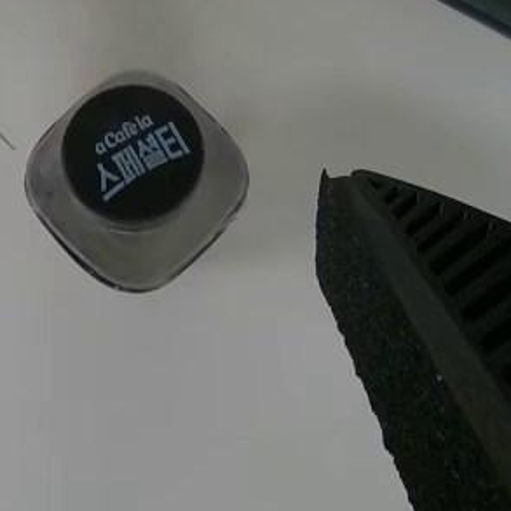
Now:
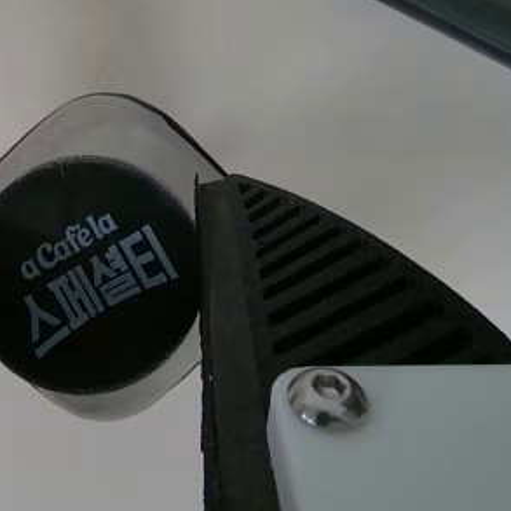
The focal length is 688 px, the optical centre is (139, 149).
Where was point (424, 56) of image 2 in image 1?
[466, 45]
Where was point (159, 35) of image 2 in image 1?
[227, 16]
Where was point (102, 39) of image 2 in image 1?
[175, 17]
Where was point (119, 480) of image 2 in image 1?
[175, 411]
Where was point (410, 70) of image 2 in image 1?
[453, 57]
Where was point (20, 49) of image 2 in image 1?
[102, 23]
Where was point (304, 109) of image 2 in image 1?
[355, 86]
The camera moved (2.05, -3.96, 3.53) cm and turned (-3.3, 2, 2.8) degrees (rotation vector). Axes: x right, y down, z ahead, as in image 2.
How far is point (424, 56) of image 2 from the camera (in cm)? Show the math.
Same point in image 1: (466, 45)
Lens distortion: small
Without the rotation = (466, 45) rotated by (3.3, -2, -2.8) degrees = (434, -9)
Shift in y = -9 - 56 = -65 px
Pixels from centre = -9 - 149 = -158 px
Depth = (focal length * move down - pixels from centre * move ahead) / shift = (688 * (-3.96) - (-158) * 3.53) / (-65) = (-2724.48 - (-557.74)) / (-65) = -2166.74 / (-65) = 33.3 cm
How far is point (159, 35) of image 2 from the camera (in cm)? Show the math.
Same point in image 1: (227, 16)
Lens distortion: small
Without the rotation = (227, 16) rotated by (3.3, -2, -2.8) degrees = (196, -29)
Shift in y = -29 - 35 = -64 px
Pixels from centre = -29 - 149 = -178 px
Depth = (focal length * move down - pixels from centre * move ahead) / shift = (688 * (-3.96) - (-178) * 3.53) / (-64) = (-2724.48 - (-628.34)) / (-64) = -2096.14 / (-64) = 32.8 cm
